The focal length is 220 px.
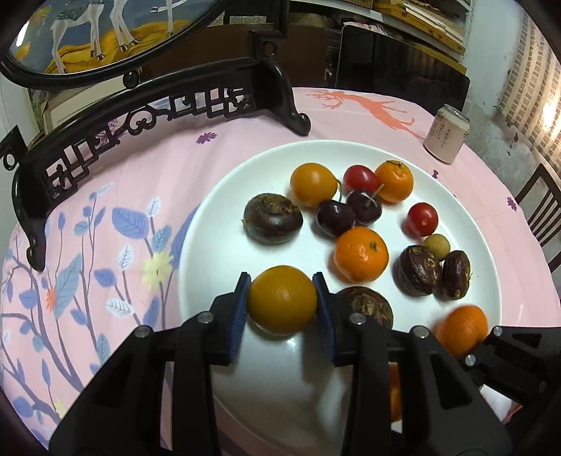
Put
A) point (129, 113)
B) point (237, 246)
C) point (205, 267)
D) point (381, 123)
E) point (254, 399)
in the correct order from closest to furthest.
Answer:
point (254, 399) < point (205, 267) < point (237, 246) < point (129, 113) < point (381, 123)

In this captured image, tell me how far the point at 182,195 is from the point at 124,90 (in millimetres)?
140

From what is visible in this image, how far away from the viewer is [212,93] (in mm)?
227

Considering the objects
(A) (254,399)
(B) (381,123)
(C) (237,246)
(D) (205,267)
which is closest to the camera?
(A) (254,399)

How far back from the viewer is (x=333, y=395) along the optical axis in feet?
0.299

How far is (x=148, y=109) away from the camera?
0.185 meters

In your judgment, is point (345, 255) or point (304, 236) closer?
point (345, 255)

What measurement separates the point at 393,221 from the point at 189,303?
0.175 meters

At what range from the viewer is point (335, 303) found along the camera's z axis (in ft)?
0.296

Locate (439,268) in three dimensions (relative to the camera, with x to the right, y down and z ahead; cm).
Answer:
(11.8, 3.4, 12.6)

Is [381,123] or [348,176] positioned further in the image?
[381,123]

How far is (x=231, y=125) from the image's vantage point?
10.34 inches

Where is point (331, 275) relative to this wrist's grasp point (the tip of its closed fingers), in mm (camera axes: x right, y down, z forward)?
(35, 2, 13)

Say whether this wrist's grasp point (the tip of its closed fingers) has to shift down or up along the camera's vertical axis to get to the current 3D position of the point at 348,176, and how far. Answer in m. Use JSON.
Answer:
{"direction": "up", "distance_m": 0.074}

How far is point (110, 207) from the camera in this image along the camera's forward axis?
163 mm

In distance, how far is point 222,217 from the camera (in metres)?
0.142

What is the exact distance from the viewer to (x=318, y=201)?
0.157 metres

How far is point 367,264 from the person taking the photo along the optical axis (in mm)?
121

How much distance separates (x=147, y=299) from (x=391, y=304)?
174 mm

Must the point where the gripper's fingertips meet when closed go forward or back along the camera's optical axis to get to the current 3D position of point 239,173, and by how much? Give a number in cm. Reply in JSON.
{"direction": "forward", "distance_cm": 2.7}

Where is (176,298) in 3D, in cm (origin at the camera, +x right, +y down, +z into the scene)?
(-6.7, 4.9, 12.1)

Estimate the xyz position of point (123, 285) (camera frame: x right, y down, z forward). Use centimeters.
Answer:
(-11.8, 4.7, 12.5)

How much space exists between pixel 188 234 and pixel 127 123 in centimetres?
17.7

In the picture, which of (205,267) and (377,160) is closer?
(205,267)

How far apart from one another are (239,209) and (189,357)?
0.364ft

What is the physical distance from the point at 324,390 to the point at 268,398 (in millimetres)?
33

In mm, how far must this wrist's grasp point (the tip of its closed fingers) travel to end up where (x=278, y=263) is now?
17
